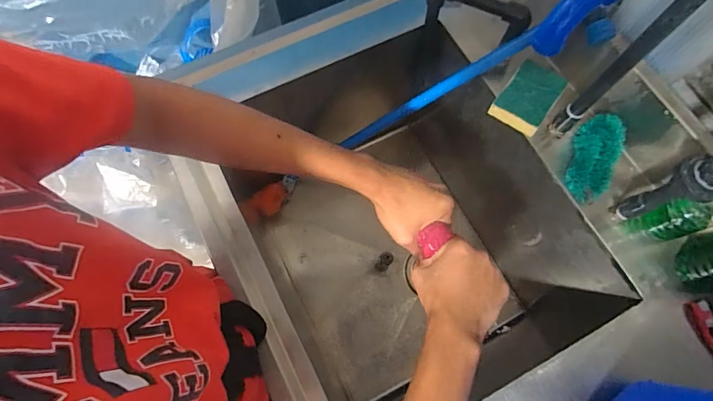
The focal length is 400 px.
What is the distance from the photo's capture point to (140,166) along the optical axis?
692mm

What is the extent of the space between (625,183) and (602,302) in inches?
10.61

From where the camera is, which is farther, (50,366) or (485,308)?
(485,308)

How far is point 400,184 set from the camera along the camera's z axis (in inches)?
17.06

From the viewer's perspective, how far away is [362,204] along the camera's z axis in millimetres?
915

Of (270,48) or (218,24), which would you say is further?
(218,24)

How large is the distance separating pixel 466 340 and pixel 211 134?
0.30 m

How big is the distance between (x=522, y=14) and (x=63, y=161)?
0.57 m

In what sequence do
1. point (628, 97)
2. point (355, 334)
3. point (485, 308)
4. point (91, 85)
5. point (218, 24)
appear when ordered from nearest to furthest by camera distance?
1. point (91, 85)
2. point (485, 308)
3. point (628, 97)
4. point (218, 24)
5. point (355, 334)

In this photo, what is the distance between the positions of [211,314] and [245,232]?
204 mm

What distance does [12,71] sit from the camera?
0.25m

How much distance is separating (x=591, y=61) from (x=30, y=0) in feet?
2.64

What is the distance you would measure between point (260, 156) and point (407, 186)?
159 mm

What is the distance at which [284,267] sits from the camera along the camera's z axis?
0.87m

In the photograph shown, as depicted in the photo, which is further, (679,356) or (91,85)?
(679,356)

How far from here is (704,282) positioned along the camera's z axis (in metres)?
0.53

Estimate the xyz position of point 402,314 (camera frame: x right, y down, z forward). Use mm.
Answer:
(97, 239, 835)

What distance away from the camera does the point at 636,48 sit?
0.42 metres

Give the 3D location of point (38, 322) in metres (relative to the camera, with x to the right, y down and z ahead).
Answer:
(-0.178, 0.068, 0.223)

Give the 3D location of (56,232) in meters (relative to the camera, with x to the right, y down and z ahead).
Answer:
(-0.191, 0.020, 0.254)

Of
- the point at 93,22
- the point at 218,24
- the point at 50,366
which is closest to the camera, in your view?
the point at 50,366

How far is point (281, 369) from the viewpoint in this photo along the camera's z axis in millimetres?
492

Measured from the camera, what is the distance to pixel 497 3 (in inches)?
21.97
